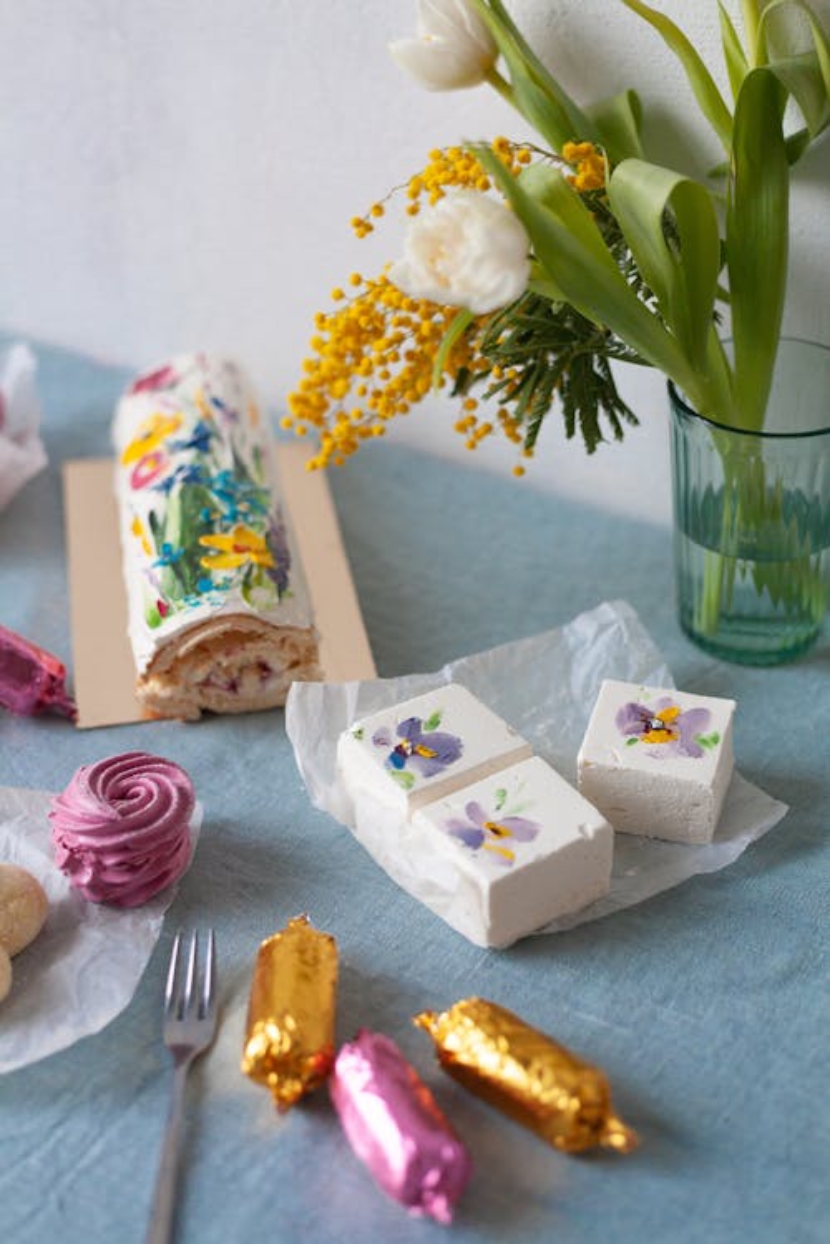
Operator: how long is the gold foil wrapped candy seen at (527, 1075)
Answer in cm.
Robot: approximately 8.9 centimetres
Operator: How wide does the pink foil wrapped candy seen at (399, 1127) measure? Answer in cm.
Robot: approximately 3.2 centimetres
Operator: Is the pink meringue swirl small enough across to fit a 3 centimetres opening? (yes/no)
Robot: no
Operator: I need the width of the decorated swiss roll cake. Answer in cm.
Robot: approximately 7.5 centimetres
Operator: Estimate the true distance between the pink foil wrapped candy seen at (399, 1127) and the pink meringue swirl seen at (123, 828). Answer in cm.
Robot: approximately 18.1 centimetres
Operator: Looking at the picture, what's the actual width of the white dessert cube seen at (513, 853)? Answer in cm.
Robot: approximately 6.2 centimetres
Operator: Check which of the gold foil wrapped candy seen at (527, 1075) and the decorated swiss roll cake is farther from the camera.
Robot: the decorated swiss roll cake
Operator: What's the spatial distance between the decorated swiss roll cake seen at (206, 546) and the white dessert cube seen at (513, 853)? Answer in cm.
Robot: approximately 22.9 centimetres
